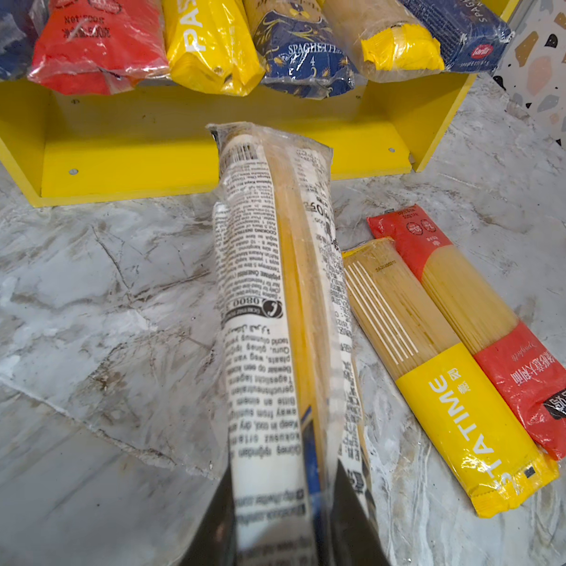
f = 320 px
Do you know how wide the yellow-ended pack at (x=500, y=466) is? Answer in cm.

About 7.5 cm across.

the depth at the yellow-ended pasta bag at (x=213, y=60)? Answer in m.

Roughly 0.239 m from the viewpoint.

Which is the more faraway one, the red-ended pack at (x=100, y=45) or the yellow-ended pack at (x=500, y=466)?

The yellow-ended pack sits farther back.

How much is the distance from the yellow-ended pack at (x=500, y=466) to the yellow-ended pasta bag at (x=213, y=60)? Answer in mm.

378 mm or so.

